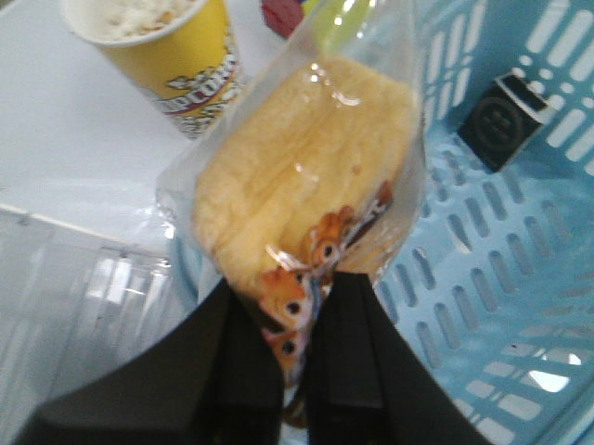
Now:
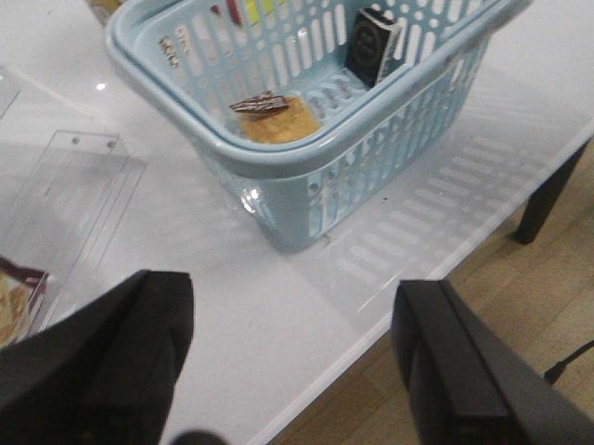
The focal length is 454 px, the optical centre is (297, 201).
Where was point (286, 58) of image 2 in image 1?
hidden
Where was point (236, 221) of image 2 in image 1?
hidden
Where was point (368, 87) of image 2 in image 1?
[488, 170]
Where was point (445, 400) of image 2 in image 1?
on the gripper
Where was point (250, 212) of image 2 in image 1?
hidden
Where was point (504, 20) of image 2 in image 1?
out of view
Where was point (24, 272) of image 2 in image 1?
out of view
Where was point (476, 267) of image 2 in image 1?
hidden
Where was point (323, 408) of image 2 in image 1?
hidden
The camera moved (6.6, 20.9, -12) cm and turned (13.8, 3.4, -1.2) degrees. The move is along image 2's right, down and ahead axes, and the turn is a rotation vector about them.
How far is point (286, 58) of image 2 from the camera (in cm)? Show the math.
Same point in image 1: hidden, so can't triangulate
Depth by eye ≈ 52.0 cm
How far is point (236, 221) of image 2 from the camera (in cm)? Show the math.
Same point in image 1: hidden, so can't triangulate
Depth by eye ≈ 46.3 cm
